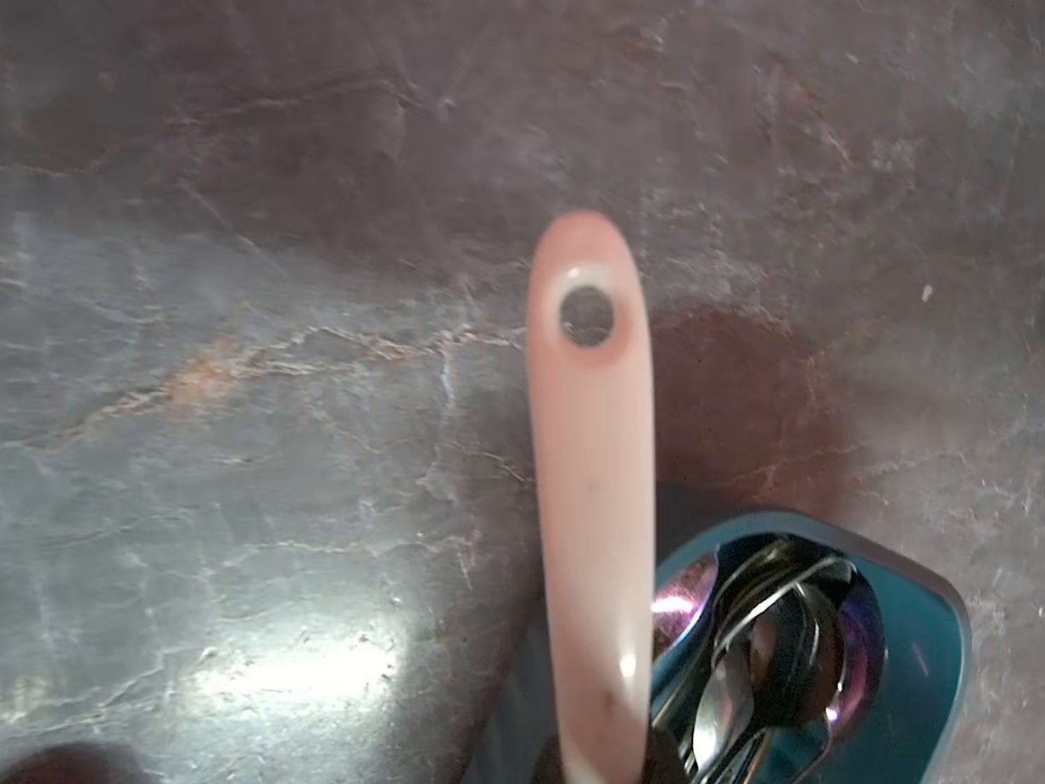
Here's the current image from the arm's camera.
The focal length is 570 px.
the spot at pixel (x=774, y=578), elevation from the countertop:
2.9 cm.
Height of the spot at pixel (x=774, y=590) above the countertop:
3.3 cm.
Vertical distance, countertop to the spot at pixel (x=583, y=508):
12.0 cm.
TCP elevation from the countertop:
10.5 cm.
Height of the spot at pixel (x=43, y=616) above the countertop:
0.0 cm.
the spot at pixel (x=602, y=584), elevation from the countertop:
12.1 cm.
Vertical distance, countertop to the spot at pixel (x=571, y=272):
11.5 cm.
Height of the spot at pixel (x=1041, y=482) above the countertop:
0.0 cm.
